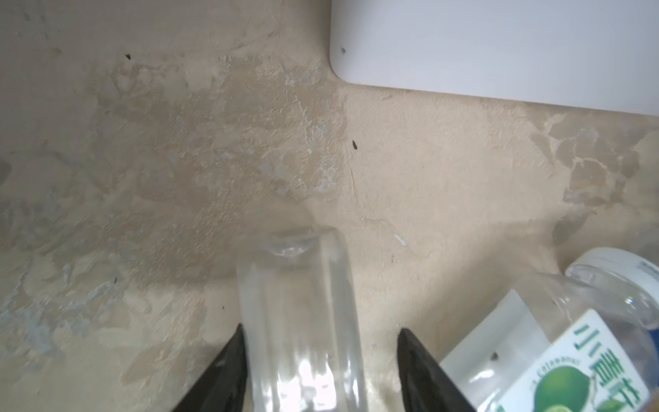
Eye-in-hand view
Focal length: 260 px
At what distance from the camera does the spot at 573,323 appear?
127 mm
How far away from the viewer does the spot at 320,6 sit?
154 mm
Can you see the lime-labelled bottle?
yes
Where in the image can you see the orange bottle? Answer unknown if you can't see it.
unknown
